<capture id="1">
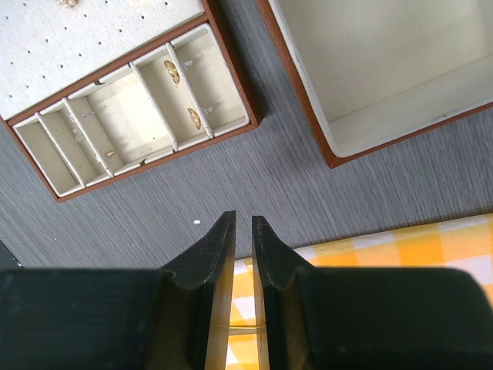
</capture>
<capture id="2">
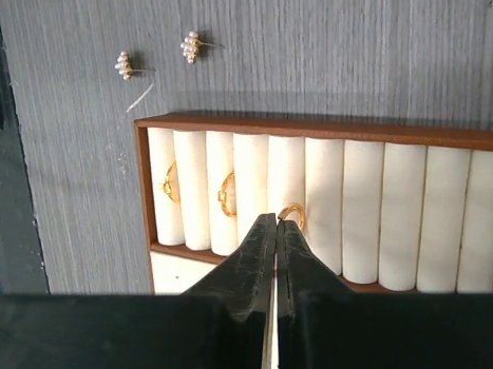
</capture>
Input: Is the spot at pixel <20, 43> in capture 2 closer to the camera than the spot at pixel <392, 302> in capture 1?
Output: no
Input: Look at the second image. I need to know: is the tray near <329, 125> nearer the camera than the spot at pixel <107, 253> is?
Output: yes
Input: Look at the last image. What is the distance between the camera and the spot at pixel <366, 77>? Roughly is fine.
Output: 0.16 metres
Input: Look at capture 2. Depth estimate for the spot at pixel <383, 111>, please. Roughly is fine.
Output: 0.16 metres
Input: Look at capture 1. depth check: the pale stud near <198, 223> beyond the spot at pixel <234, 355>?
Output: no
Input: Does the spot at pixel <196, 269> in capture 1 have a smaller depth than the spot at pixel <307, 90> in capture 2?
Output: yes
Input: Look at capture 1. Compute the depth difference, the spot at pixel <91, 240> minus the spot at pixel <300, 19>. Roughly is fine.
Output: 0.10 metres
